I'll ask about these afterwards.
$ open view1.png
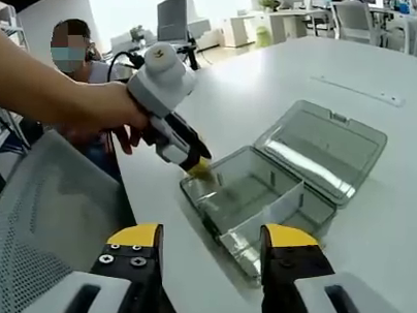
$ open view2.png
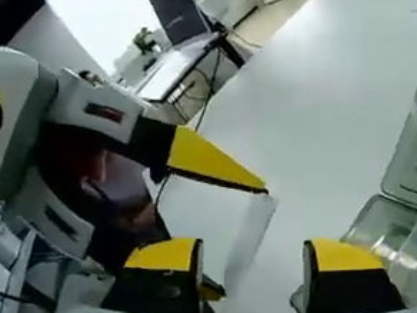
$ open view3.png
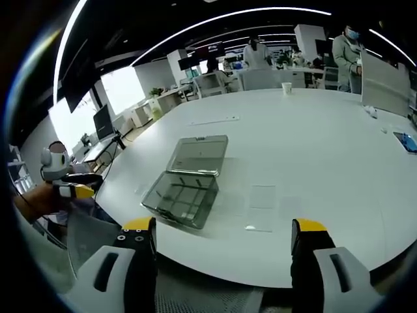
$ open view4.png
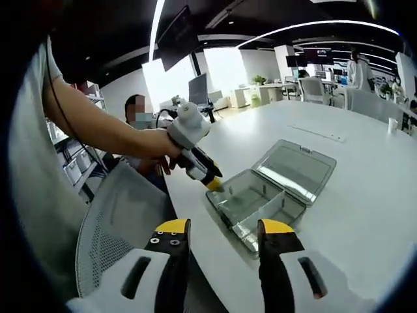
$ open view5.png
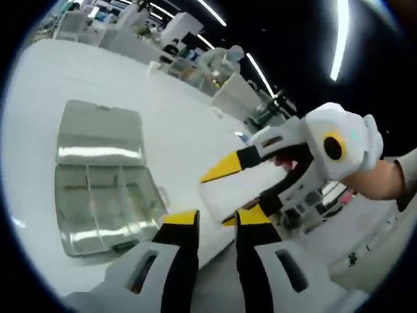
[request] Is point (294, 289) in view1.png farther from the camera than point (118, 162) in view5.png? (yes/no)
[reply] no
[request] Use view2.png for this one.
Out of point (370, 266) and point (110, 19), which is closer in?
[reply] point (370, 266)
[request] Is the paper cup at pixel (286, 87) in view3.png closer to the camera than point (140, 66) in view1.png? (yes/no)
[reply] no
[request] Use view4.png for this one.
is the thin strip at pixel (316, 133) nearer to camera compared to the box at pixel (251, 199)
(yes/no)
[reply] no
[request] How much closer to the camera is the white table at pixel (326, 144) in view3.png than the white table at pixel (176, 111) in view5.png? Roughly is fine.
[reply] 247 millimetres
